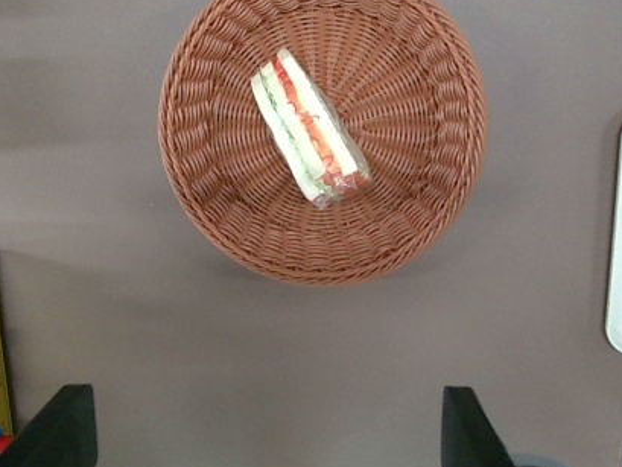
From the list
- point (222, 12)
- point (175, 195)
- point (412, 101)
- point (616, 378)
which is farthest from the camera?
point (616, 378)

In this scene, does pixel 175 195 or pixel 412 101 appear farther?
pixel 175 195

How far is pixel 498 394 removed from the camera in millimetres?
656

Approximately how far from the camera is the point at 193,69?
1.710 feet

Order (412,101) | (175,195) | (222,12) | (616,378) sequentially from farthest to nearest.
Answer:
(616,378) > (175,195) > (412,101) > (222,12)

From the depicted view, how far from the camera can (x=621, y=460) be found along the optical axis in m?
0.68

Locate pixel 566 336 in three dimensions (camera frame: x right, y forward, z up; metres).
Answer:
(0.274, 0.633, -0.111)

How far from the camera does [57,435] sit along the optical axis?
129 mm

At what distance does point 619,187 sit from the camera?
1.902 feet

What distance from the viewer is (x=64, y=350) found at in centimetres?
65.6

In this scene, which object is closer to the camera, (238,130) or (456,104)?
(456,104)

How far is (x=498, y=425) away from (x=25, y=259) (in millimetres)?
547

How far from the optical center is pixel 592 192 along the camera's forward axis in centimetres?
58.7

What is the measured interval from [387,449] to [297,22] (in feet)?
1.55

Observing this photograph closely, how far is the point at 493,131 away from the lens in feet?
1.88

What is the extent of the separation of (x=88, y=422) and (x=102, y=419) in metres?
0.58

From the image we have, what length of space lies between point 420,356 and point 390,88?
29.0cm

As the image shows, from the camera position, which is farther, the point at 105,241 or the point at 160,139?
the point at 105,241

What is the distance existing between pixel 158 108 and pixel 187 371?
28.7 centimetres

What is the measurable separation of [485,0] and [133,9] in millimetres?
332

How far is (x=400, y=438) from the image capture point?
0.68 m

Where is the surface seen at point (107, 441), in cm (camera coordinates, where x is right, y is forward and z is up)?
(-23.3, 68.8, -23.8)

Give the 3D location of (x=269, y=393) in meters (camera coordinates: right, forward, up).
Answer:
(-0.045, 0.663, -0.176)
